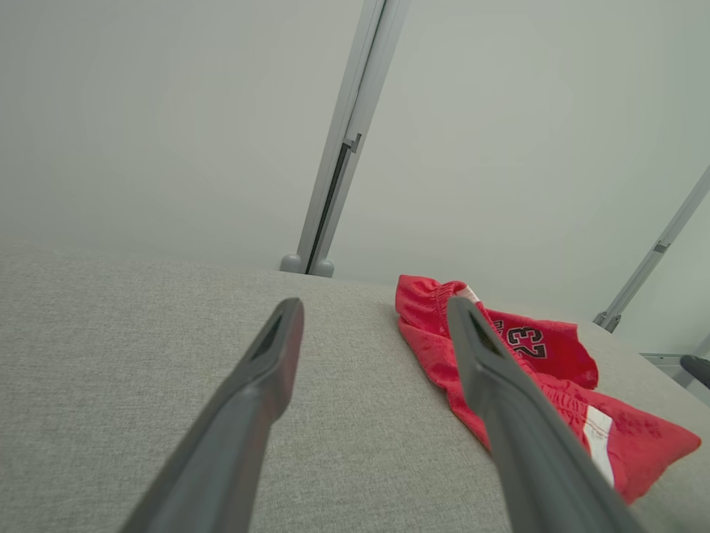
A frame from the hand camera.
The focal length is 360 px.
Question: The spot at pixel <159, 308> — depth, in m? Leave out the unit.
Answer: 0.298

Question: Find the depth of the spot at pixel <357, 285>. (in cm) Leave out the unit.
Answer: 45.0

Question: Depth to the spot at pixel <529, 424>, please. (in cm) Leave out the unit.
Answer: 6.3

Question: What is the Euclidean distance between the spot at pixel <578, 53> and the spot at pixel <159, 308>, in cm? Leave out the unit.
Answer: 84.9

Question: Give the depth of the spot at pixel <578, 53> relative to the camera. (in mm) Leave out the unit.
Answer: 687

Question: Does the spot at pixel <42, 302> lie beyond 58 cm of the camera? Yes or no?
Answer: no

